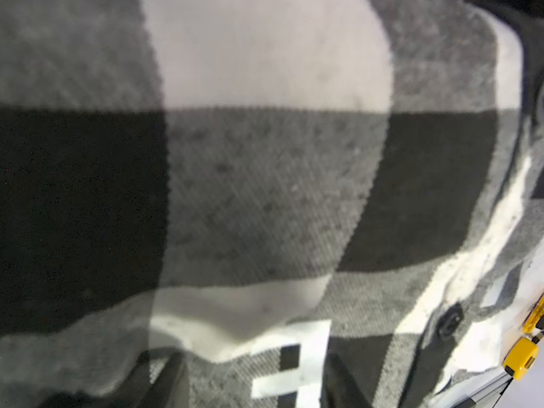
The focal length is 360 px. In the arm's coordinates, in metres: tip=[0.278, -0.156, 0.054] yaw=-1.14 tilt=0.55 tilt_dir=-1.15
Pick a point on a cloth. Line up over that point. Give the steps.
Cloth: pixel (202, 68)
Going straight down, the gripper lands at: (248, 361)
Offset right in the image ≈ -0.012 m
Offset up in the image ≈ 0.078 m
Image right, in the arm's axes = (cos(yaw), sin(yaw)) = (cos(-1.14), sin(-1.14)) = (0.418, -0.909)
Image up, in the arm's axes = (-sin(yaw), cos(yaw)) = (0.909, 0.418)
Move = offset right * image right + offset up * image up = -0.012 * (0.418, -0.909) + 0.078 * (0.909, 0.418) = (0.066, 0.044) m
Target = tip + move = (0.278, -0.156) + (0.066, 0.044) = (0.344, -0.112) m
Length of the move = sqrt(0.066^2 + 0.044^2) = 0.079 m
Lined up before moving (within 0.02 m)? 0.079 >= 0.02, so no
